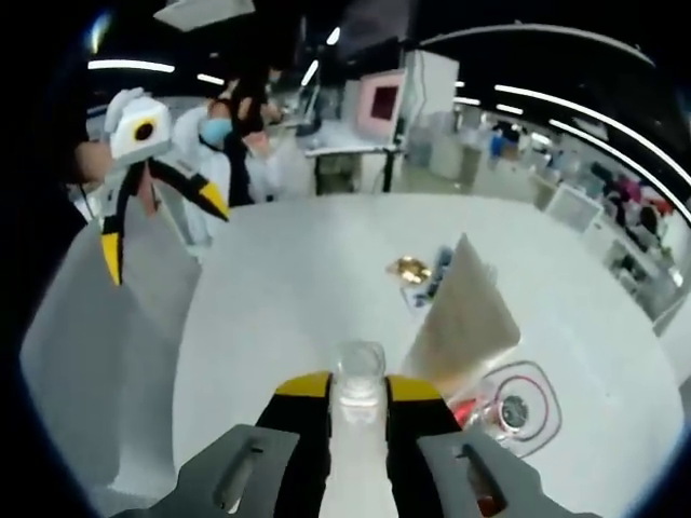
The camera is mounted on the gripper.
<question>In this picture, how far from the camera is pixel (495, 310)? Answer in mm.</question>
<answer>72</answer>
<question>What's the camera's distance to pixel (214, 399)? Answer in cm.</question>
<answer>18.2</answer>
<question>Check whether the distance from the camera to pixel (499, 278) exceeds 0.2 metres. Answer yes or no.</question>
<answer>Yes.</answer>
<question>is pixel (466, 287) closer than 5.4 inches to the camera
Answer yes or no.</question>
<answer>Yes.</answer>
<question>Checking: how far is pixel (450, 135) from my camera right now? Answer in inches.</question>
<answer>114.9</answer>
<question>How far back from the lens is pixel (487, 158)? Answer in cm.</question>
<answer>224.8</answer>
